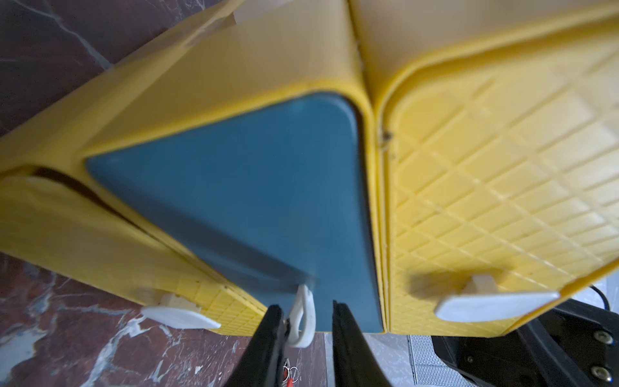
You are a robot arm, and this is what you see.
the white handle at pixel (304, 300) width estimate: 1 cm.
